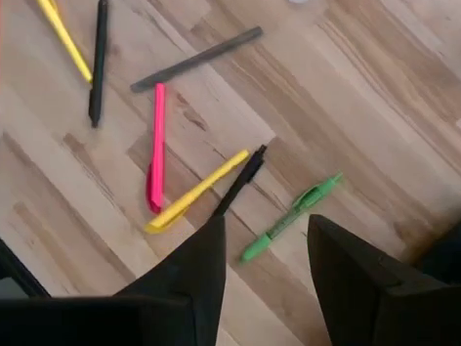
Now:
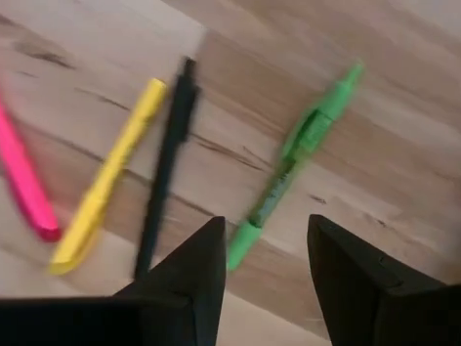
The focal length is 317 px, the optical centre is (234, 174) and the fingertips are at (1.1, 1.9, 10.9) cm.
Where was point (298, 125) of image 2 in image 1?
[305, 193]
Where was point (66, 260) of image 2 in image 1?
[158, 226]
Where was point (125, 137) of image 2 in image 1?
[218, 172]
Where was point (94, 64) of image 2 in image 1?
[217, 133]
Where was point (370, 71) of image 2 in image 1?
[346, 178]
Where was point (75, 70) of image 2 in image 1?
[207, 133]
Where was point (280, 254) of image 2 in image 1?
[274, 260]
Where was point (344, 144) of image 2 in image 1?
[325, 209]
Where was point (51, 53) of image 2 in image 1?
[198, 121]
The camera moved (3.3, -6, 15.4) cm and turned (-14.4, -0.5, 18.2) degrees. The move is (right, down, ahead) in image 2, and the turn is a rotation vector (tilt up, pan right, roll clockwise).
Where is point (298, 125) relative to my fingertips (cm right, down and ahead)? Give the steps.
Same point in image 1: (305, 193)
Lens distortion: small
With the camera's turn undone = (305, 193) rotated by (14.4, 0.5, -18.2) degrees = (299, 89)
Shift in y = 89 - 125 = -36 px
Pixels from centre = 89 - 174 = -85 px
Depth = (focal length * move down - pixels from centre * move ahead) / shift = (317 * (-6) - (-85) * 15.4) / (-36) = (-1902 - (-1309)) / (-36) = -593 / (-36) = 16.5 cm
Right of the camera = (x - centre x) * depth / focal length = (298 - 234) * 16.5 / 317 = 3.3 cm
Down from the camera = (y - centre y) * depth / focal length = (125 - 174) * 16.5 / 317 = -2.6 cm
From the fingertips = (right, down, depth) - fingertips = (3.3, -2.6, 16.5) - (1.1, 1.9, 10.9) = (2.2, -4.5, 5.6) cm
Between the fingers? no
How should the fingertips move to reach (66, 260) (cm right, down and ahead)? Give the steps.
Same point in image 1: (158, 226)
Lens distortion: small
With the camera's turn undone = (158, 226) rotated by (14.4, 0.5, -18.2) degrees = (169, 167)
Shift in x = 169 - 66 = 103 px
Pixels from centre = 169 - 234 = -65 px
Depth = (focal length * move right - pixels from centre * move ahead) / shift = (317 * 3.3 - (-65) * 15.4) / 103 = (1046.1 - (-1001)) / 103 = 2047.1 / 103 = 19.9 cm
Right of the camera = (x - centre x) * depth / focal length = (66 - 234) * 19.9 / 317 = -10.5 cm
Down from the camera = (y - centre y) * depth / focal length = (260 - 174) * 19.9 / 317 = 5.4 cm
From the fingertips = (right, down, depth) - fingertips = (-10.5, 5.4, 19.9) - (1.1, 1.9, 10.9) = (-11.6, 3.5, 9.0) cm
Between the fingers? no
